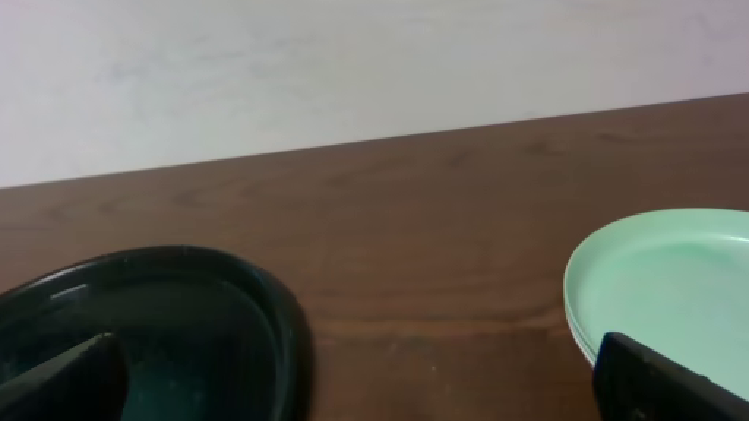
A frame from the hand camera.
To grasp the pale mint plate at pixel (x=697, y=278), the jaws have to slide right.
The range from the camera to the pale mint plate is 30.2 centimetres.
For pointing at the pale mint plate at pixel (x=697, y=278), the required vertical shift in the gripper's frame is down.
